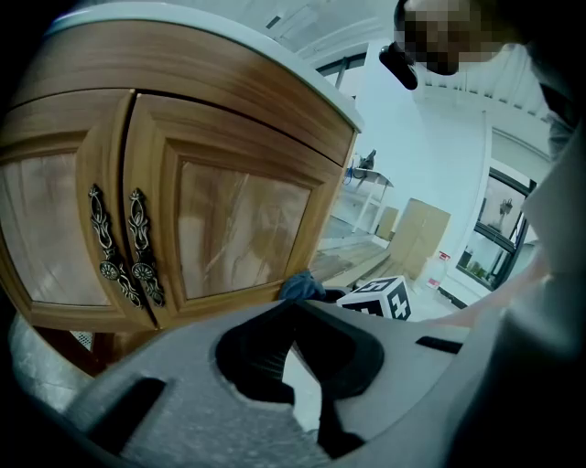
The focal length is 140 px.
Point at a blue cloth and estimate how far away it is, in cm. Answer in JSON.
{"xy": [299, 286], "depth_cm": 25.3}
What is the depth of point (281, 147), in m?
0.14
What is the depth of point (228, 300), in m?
0.20
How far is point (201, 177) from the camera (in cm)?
11.6
